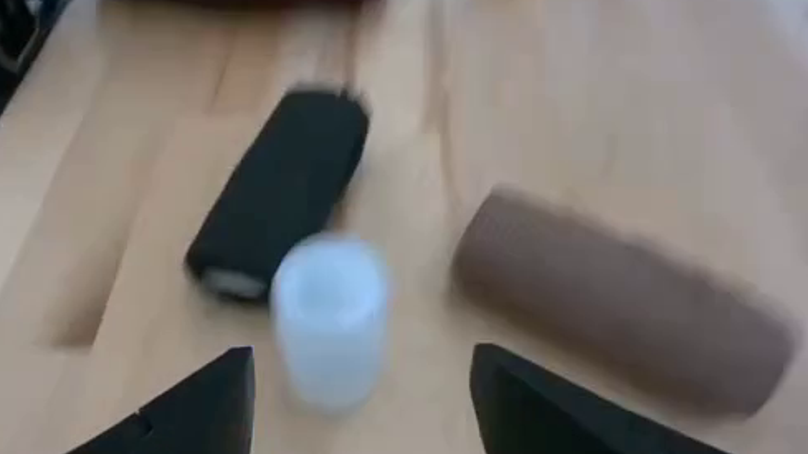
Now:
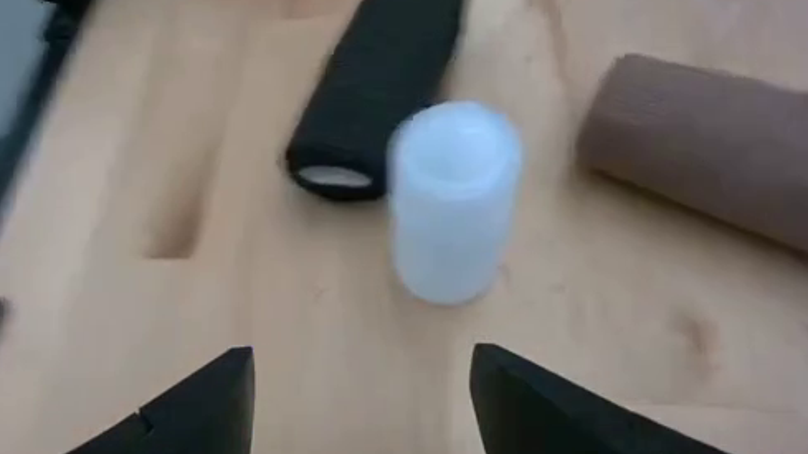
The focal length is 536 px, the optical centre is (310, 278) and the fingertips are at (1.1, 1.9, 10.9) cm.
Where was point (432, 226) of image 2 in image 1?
[311, 347]
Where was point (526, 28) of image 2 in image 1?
[421, 151]
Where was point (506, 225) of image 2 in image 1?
[382, 344]
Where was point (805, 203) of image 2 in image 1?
[633, 338]
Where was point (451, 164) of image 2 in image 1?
[326, 295]
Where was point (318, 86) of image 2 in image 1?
[223, 193]
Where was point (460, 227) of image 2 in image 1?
[336, 348]
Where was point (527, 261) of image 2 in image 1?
[411, 369]
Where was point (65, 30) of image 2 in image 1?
out of view
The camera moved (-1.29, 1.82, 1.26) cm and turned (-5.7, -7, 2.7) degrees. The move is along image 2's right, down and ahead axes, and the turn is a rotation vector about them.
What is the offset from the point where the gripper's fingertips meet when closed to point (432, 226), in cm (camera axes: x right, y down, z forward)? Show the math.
Match in image 1: (311, 347)
Lens distortion: small
Without the rotation = (311, 347) rotated by (5.7, 7, -2.7) degrees = (379, 292)
Parallax in y = 292 − 226 = 66 px
Pixels from centre = 292 − 278 = 14 px
Depth = (focal length × move down − pixels from centre × move ahead) / parallax = (536 × 1.82 − 14 × 1.26) / 66 = (975.52 − 17.64) / 66 = 957.88 / 66 = 14.5 cm
Right of the camera = (x − centre x) × depth / focal length = (432 − 310) × 14.5 / 536 = 3.3 cm
Down from the camera = (y − centre y) × depth / focal length = (226 − 278) × 14.5 / 536 = -1.4 cm
From the fingertips = (right, down, depth) − fingertips = (3.3, -1.4, 14.5) − (1.1, 1.9, 10.9) = (2.2, -3.3, 3.6) cm
If I closed now, would that point be between the fingertips? no
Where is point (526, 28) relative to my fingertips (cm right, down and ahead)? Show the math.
Match in image 1: (421, 151)
Lens distortion: small
Without the rotation = (421, 151) rotated by (5.7, 7, -2.7) degrees = (488, 81)
Parallax in y = 81 − 28 = 53 px
Pixels from centre = 81 − 278 = -197 px
Depth = (focal length × move down − pixels from centre × move ahead) / parallax = (536 × 1.82 − (-197) × 1.26) / 53 = (975.52 − (-248.22)) / 53 = 1223.74 / 53 = 23.1 cm
Right of the camera ≈ 9.4 cm
Down from the camera ≈ -10.8 cm
From the fingertips = (right, down, depth) − fingertips = (9.4, -10.8, 23.1) − (1.1, 1.9, 10.9) = (8.3, -12.7, 12.2) cm
If I closed now, would that point be between the fingertips? no
